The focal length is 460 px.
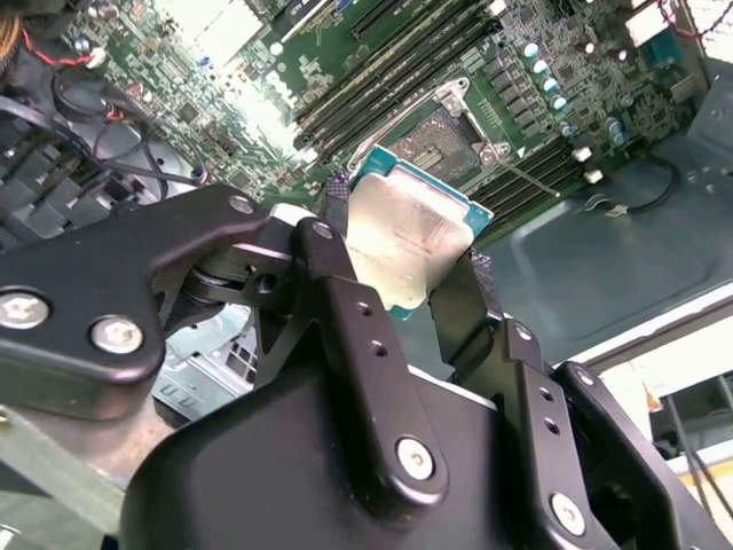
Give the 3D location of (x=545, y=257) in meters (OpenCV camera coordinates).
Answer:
(0.128, -0.011, 0.320)

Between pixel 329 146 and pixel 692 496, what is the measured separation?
28.7cm

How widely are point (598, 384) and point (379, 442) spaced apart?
2.92 inches

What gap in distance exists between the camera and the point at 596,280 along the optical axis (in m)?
0.271

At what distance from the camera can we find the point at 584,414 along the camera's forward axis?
0.103m

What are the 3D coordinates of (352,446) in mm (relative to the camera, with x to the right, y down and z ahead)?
(-2, 25, 66)

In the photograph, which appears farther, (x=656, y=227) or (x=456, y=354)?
(x=656, y=227)

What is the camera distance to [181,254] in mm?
85

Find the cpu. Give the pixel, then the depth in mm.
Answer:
(407, 241), 145 mm

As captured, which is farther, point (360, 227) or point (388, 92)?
point (388, 92)

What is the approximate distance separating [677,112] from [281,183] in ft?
0.929

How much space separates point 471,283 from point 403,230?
2.6 centimetres

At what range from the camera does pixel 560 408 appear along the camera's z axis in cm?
9.2

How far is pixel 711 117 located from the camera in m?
0.248

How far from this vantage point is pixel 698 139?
0.856 feet

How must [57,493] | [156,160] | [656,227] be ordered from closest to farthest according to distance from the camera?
[57,493] → [656,227] → [156,160]

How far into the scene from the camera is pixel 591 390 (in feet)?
0.351

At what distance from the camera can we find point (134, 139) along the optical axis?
332 mm
